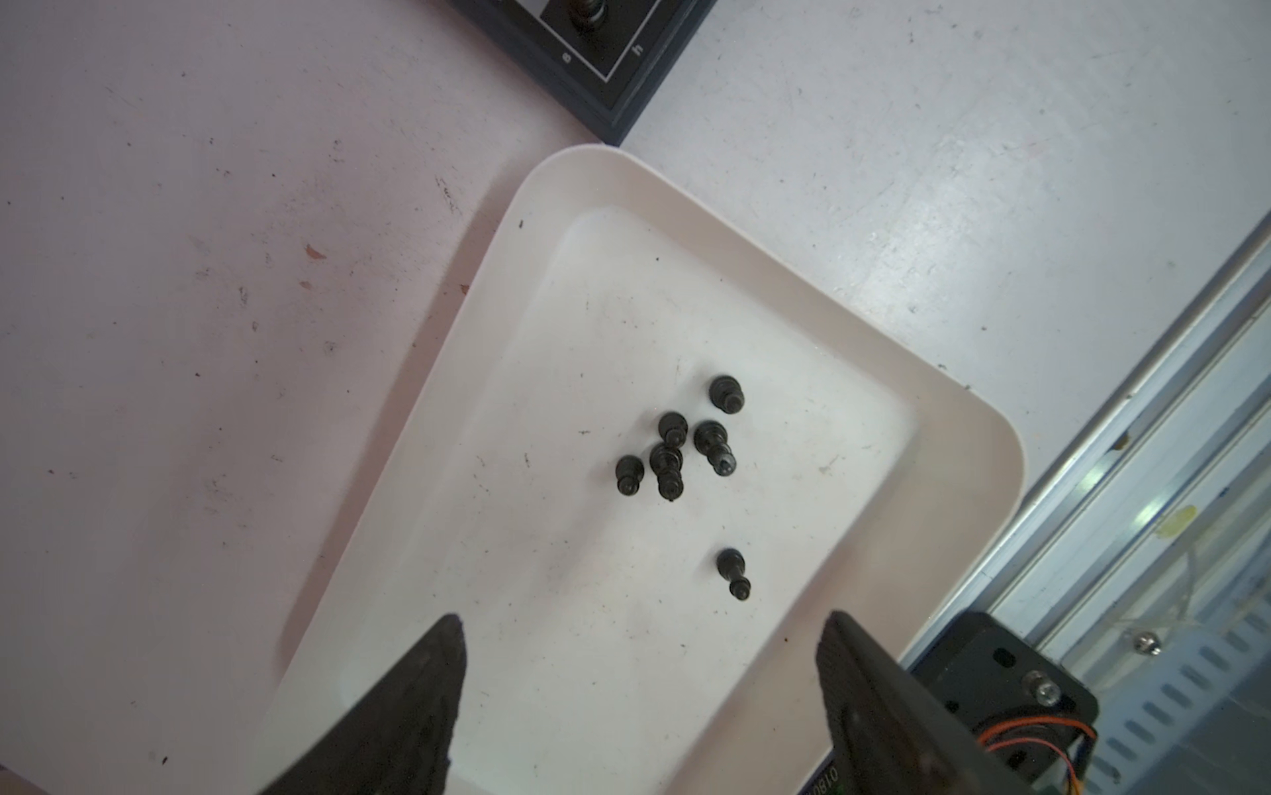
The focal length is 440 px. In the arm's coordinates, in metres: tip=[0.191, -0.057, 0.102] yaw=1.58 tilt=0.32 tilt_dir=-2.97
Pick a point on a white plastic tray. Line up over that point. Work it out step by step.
White plastic tray: at (523, 524)
Where the gripper would land: (645, 485)
Error right in the picture ≈ -0.053 m
Error up in the picture ≈ -0.017 m
Picture right, in the arm's axes = (cos(yaw), sin(yaw)) = (cos(1.58), sin(1.58)) = (-0.009, 1.000)
Picture up, in the arm's axes = (-sin(yaw), cos(yaw)) = (-1.000, -0.009)
Move = error right × picture right + error up × picture up = -0.053 × (-0.009, 1.000) + (-0.017) × (-1.000, -0.009) = (0.017, -0.053) m
New position = tip + move = (0.191, -0.057) + (0.017, -0.053) = (0.208, -0.110) m
Length of the move = √(0.017² + (-0.053)²) = 0.056 m
Lined up already (within 0.02 m)? 0.056 ≥ 0.02, so no
